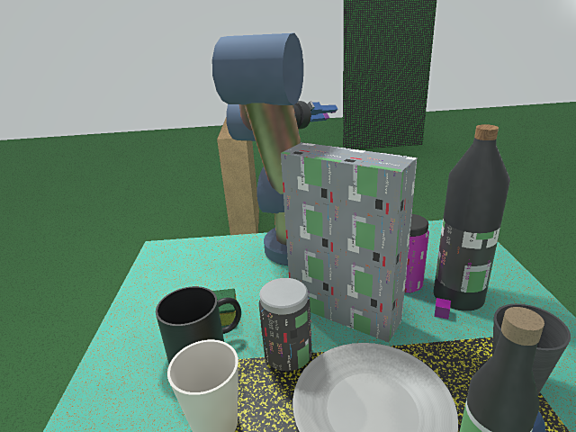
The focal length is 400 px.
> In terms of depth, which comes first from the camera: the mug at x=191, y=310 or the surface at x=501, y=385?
The surface at x=501, y=385.
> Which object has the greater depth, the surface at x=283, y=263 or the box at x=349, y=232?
The surface at x=283, y=263.
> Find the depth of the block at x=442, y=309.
67.3 centimetres.
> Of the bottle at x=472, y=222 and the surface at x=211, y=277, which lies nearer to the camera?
The bottle at x=472, y=222.
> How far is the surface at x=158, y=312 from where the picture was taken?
59.8 centimetres.
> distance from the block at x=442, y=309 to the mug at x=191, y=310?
42.0 centimetres.
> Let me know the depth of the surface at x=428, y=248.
87.8 centimetres.
